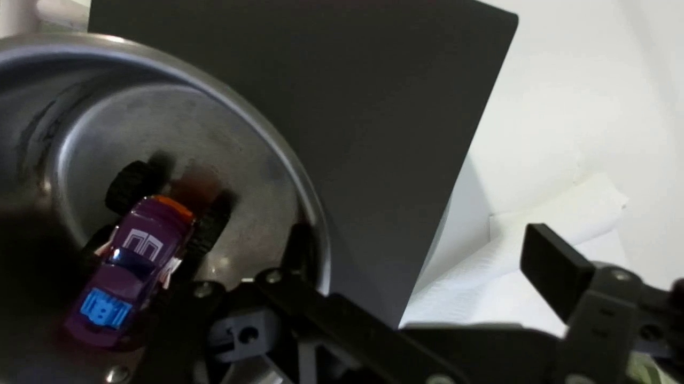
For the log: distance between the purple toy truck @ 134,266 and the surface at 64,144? 7.1 cm
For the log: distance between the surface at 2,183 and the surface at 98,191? 3.8 cm
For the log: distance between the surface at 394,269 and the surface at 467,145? 8.1 cm
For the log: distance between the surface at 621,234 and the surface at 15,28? 56.1 cm
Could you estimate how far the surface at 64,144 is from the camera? 18.9 cm
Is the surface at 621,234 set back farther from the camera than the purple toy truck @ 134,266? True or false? true
